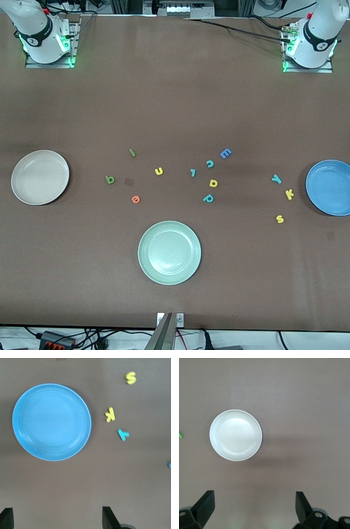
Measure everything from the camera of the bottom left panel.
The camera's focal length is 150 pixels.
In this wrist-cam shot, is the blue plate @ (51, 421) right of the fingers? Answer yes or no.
no
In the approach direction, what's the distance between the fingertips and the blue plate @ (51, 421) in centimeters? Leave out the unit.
24.1
